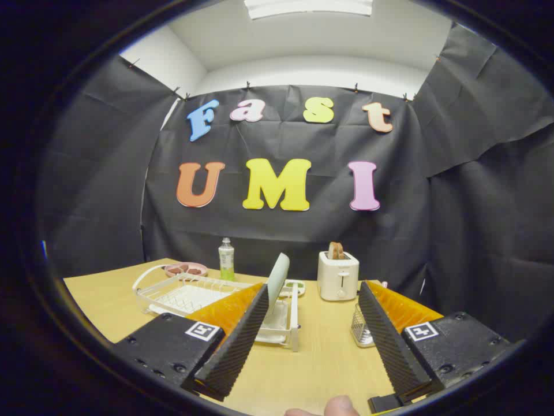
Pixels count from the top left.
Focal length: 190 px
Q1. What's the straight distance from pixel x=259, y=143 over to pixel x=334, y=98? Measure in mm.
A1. About 606 millimetres

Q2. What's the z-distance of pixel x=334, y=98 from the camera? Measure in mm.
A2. About 965 millimetres

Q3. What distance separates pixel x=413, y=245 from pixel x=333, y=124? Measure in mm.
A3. About 921 millimetres

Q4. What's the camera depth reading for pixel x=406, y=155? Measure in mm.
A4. About 857 millimetres

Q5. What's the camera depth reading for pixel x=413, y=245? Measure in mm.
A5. About 791 millimetres

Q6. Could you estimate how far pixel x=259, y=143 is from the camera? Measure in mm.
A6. About 977 millimetres

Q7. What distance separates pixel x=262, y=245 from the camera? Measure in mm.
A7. About 919 millimetres

